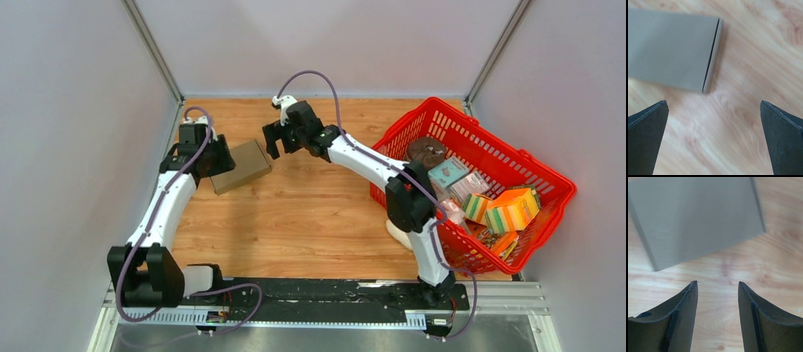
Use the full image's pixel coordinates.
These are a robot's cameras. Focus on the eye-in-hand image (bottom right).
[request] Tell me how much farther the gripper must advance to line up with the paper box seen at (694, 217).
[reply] about 15.9 centimeters
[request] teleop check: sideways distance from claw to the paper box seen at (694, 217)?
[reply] left: 4.1 centimeters
